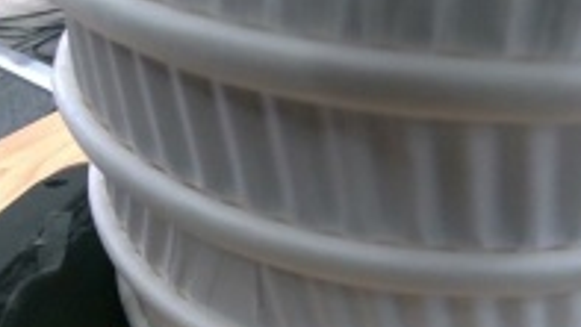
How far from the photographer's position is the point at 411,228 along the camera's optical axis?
4.2 cm

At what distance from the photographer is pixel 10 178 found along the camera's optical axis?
418 millimetres

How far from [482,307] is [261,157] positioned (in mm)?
19

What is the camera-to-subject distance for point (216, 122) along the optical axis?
44 millimetres

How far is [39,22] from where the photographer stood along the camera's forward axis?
2.036m

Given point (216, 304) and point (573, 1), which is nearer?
point (573, 1)

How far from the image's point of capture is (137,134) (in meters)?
0.049

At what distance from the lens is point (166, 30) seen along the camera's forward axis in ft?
0.134

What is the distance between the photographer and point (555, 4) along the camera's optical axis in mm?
34

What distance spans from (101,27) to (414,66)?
0.021m

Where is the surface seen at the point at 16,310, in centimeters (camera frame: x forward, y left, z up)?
(7.0, 2.9, -1.6)

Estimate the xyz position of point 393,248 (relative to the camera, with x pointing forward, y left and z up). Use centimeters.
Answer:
(4.3, -0.7, -0.6)

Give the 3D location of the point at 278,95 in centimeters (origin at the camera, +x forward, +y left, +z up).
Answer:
(3.9, 0.1, 0.4)

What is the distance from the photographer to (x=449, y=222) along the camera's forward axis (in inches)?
1.62

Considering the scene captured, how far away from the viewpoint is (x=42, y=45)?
6.300ft
